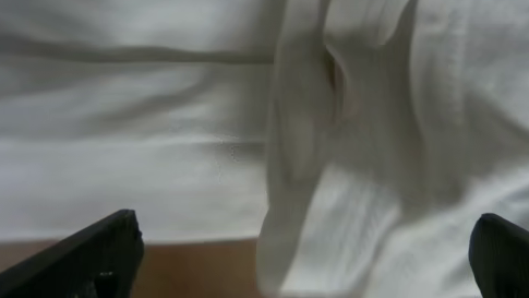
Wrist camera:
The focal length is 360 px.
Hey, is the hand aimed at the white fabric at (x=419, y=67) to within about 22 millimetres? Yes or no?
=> No
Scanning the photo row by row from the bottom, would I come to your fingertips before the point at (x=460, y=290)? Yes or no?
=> No
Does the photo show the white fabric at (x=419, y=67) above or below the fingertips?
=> Above
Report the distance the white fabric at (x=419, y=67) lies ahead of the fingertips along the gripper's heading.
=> Roughly 59 millimetres
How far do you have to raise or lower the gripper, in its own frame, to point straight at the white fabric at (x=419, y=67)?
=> Up: 26 millimetres
